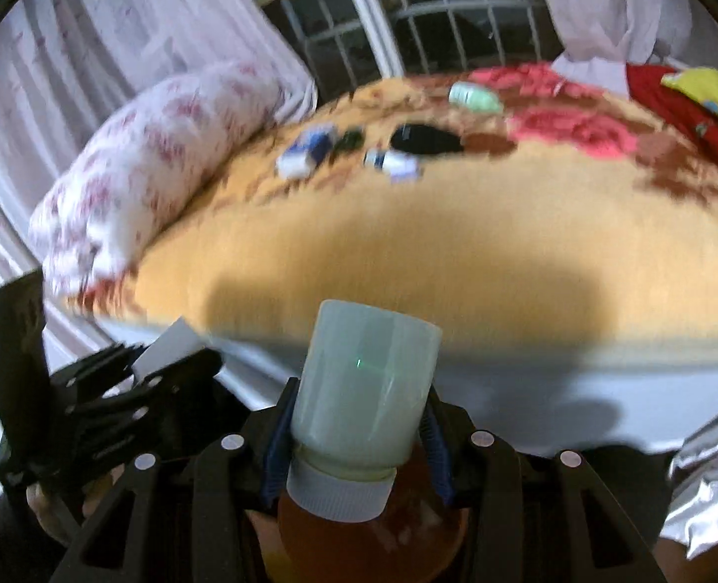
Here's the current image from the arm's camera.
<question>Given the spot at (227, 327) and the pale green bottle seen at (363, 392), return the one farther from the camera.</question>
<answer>The farther one is the spot at (227, 327).</answer>
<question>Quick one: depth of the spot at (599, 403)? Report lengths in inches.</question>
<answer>Looks like 9.0 in.</answer>
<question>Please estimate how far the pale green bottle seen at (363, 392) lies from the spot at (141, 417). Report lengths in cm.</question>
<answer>Around 11.3 cm.</answer>
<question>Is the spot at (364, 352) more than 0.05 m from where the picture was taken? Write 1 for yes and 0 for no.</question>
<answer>1</answer>
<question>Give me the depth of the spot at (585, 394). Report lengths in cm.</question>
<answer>That's 22.1 cm.</answer>
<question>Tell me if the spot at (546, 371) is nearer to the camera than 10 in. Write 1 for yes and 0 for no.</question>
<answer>1</answer>
